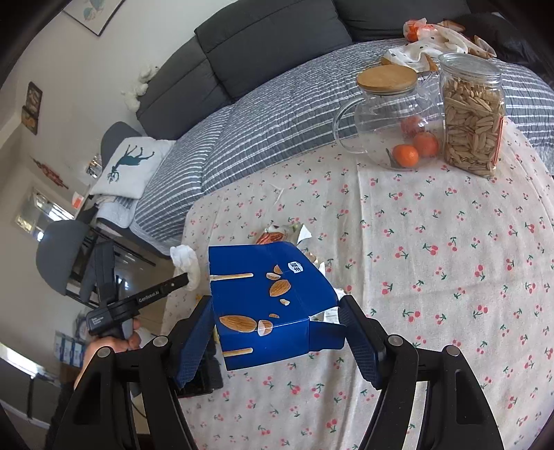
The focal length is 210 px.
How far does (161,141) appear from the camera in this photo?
0.87m

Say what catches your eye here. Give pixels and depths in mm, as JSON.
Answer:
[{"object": "blue almond box", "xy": [267, 301], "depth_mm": 112}]

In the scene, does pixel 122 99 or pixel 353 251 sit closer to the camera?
pixel 353 251

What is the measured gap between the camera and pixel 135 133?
3.522 ft

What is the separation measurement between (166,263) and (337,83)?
1.25 metres

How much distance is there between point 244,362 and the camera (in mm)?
95

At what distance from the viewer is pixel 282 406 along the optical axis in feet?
0.65

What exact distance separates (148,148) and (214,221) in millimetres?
732

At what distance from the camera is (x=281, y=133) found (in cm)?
39.9

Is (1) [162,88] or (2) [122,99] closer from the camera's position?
(1) [162,88]

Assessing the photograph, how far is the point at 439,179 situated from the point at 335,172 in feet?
0.54

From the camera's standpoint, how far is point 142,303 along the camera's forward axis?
0.21 meters

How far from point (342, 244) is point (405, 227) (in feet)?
0.27

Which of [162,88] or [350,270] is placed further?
[162,88]

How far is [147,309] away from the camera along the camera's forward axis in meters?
1.09

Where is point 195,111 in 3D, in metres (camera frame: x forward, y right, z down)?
(0.811, -0.391, -0.620)

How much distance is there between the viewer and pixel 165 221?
70.3 cm

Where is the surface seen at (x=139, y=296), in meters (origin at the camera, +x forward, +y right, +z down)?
(0.208, -0.165, 0.063)
